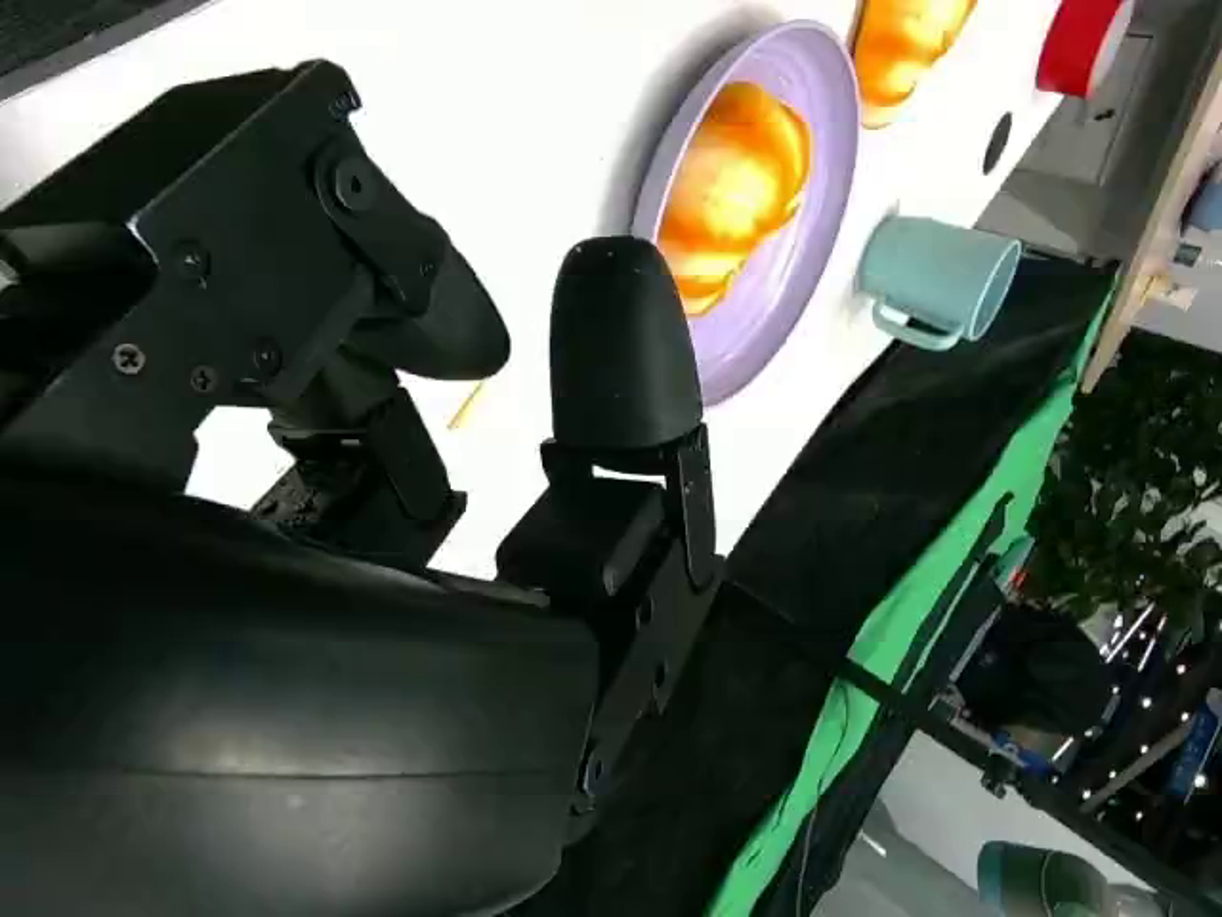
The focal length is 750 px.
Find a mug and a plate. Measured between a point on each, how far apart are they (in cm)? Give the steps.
Mug: at (944, 276), depth ≈ 53.4 cm
Plate: at (799, 62), depth ≈ 36.2 cm
Difference across the image ≈ 15.9 cm
Depth difference = 53.4 - 36.2 = 17.2 cm
Distance = √(difference across the image² + depth difference²) = √(15.9² + 17.2²) = 23.4 cm
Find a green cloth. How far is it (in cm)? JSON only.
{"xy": [888, 631], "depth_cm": 88.0}
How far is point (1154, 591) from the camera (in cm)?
346.7
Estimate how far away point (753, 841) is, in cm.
78.0
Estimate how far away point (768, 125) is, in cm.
32.8
